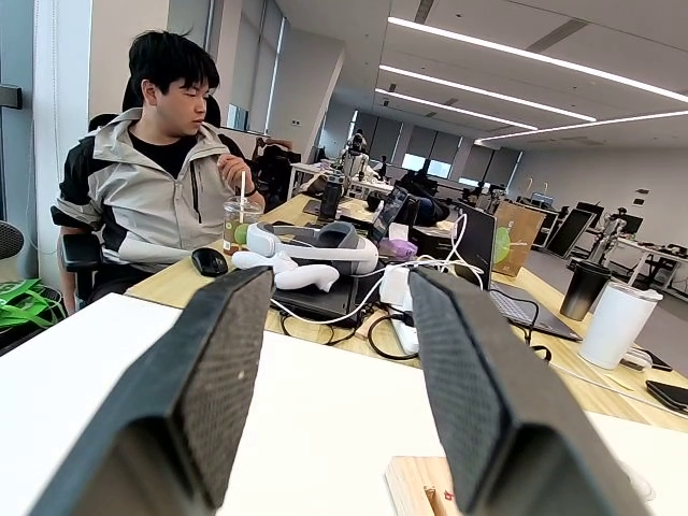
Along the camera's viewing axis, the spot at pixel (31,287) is 133.5 cm out.
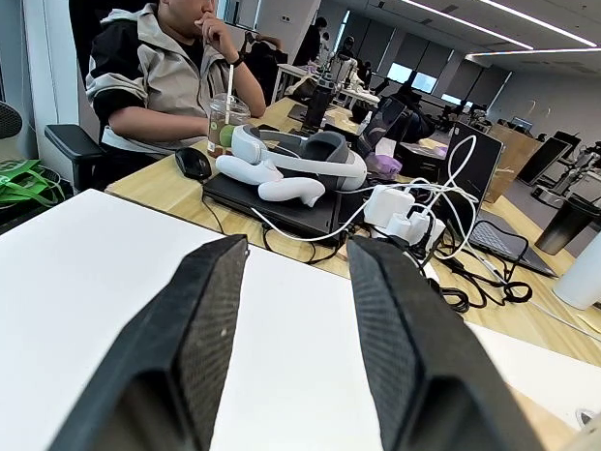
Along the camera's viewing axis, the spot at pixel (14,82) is 114.5 cm out.
